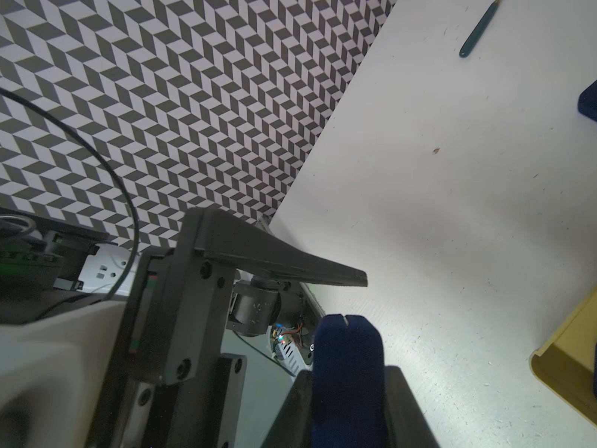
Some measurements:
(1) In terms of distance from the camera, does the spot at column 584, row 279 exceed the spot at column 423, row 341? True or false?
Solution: false
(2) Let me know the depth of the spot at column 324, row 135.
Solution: Its depth is about 59.8 cm.
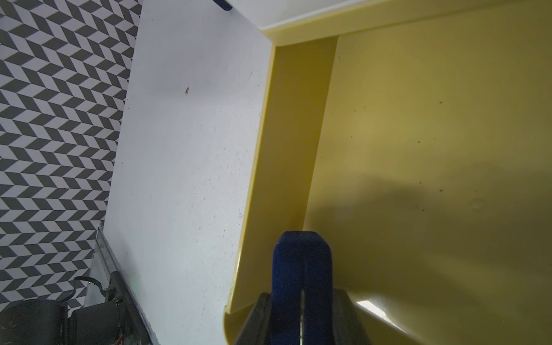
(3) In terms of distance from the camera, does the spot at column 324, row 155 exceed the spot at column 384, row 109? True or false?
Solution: true
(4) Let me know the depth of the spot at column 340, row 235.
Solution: Its depth is about 13.3 cm.
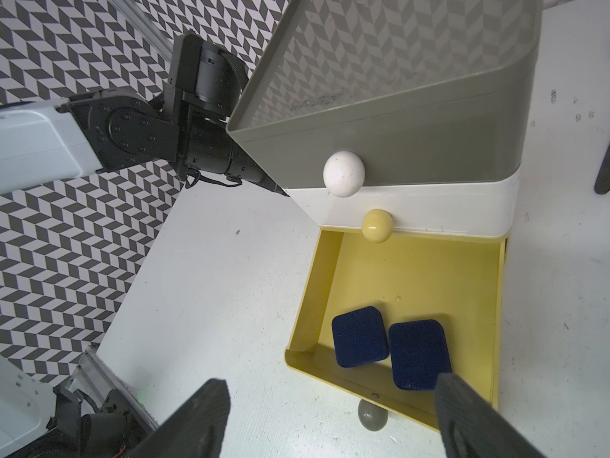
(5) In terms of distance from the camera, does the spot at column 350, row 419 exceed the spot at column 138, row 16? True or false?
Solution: false
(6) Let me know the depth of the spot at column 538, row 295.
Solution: Its depth is about 22.6 cm.
